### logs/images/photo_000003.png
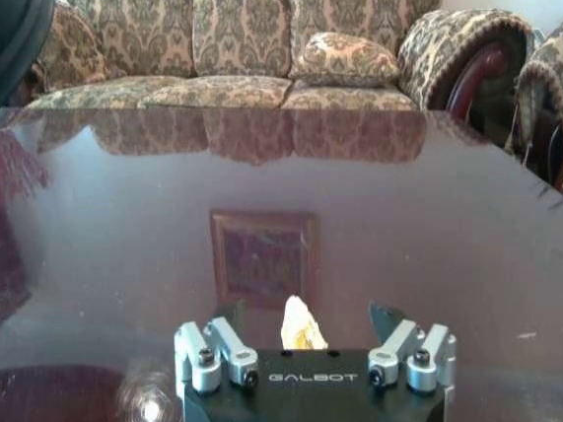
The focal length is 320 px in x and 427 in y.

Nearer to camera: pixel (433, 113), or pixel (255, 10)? Pixel (433, 113), by the look of it.
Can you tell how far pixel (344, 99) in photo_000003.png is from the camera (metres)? 1.18 metres.
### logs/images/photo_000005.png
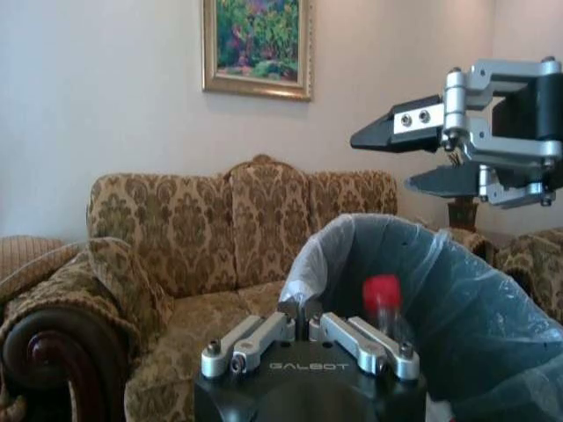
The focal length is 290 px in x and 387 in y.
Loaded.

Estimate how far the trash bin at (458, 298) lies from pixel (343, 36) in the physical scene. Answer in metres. approx 2.32 metres
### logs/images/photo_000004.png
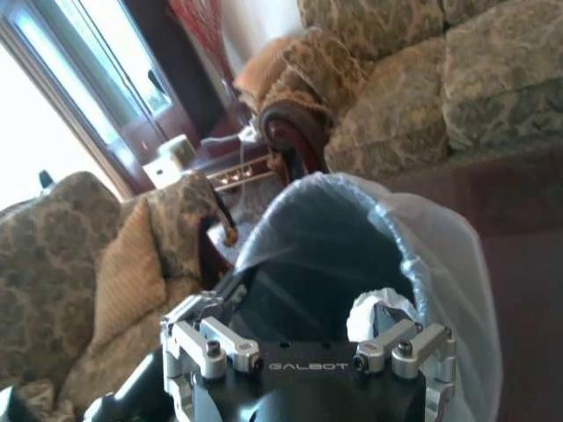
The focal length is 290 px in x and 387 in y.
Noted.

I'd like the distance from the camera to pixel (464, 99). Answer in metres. I'd say 1.02 metres.
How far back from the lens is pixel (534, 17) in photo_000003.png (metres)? Roughly 1.81 metres from the viewpoint.
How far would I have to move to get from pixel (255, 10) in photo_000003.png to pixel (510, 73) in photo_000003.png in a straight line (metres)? Estimated: 1.17 metres.
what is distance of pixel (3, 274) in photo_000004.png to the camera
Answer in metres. Pixel (3, 274) in photo_000004.png sits about 1.27 metres away.
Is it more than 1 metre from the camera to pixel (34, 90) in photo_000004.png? Yes.
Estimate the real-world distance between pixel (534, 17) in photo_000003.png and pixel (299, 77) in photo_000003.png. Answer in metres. About 1.52 metres, straight-line.
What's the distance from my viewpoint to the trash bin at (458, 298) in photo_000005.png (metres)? Close to 0.29 metres.
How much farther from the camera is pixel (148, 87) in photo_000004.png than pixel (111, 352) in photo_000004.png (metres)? It's 1.27 metres farther away.
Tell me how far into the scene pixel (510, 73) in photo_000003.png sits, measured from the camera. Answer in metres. Its depth is about 1.07 metres.
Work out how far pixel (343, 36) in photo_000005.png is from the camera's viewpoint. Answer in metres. About 2.29 metres from the camera.
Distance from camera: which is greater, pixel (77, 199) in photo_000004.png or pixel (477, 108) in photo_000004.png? Pixel (77, 199) in photo_000004.png, it's more distant.
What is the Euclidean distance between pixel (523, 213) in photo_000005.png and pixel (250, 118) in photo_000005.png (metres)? About 2.71 metres, straight-line.
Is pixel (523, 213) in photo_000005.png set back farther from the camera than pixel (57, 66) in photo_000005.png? Yes.
